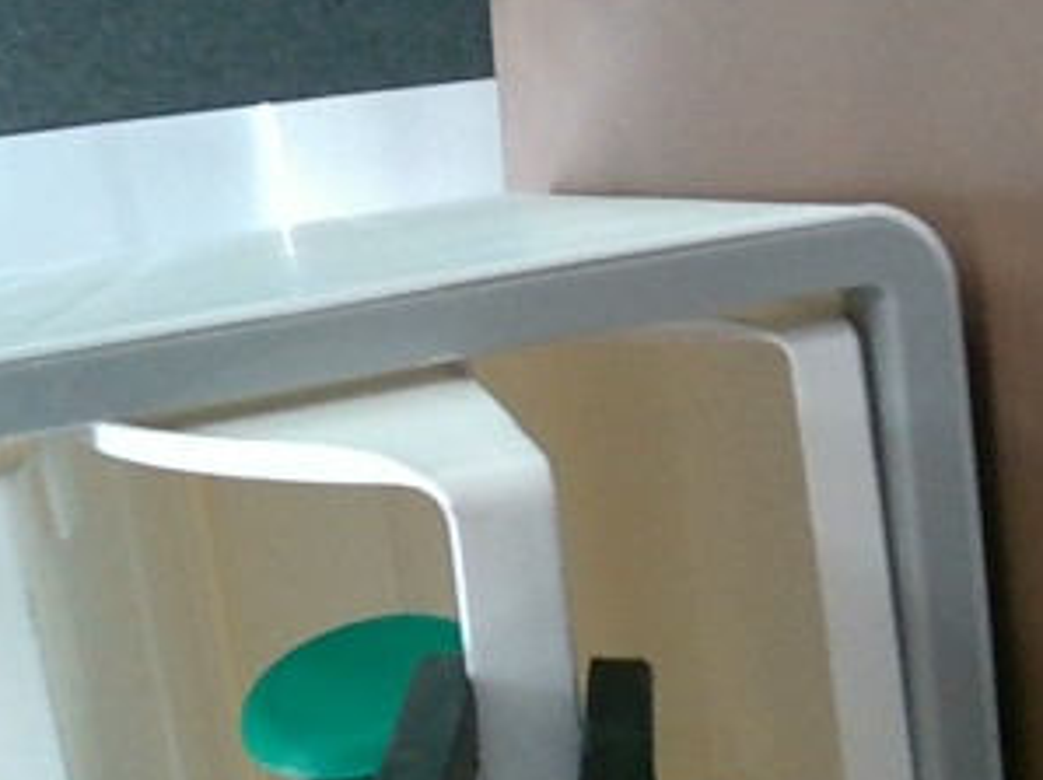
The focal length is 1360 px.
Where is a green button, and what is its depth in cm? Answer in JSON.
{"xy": [320, 711], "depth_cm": 19.7}
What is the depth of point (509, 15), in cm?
60.0
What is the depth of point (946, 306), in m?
0.224
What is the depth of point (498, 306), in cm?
19.9
